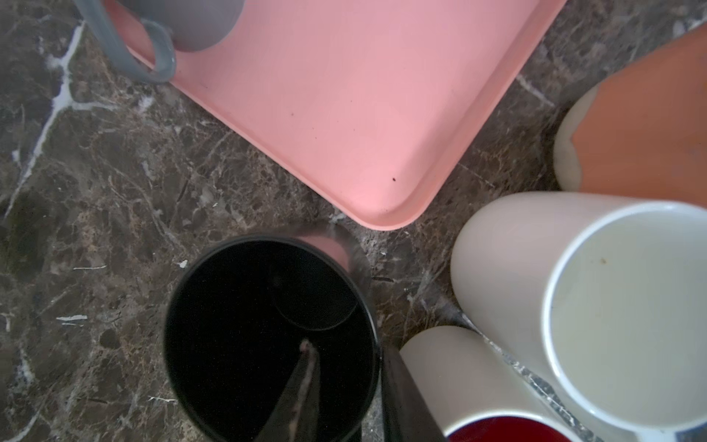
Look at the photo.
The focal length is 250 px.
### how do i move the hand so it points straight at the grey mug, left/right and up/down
102 millimeters to the left; 121 millimeters up

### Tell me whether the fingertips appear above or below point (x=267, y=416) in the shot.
Above

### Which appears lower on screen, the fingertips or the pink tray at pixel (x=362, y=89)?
The fingertips

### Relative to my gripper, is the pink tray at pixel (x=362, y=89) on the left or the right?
Right

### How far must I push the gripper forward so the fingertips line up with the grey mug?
~134 millimeters

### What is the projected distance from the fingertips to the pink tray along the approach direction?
~133 millimeters

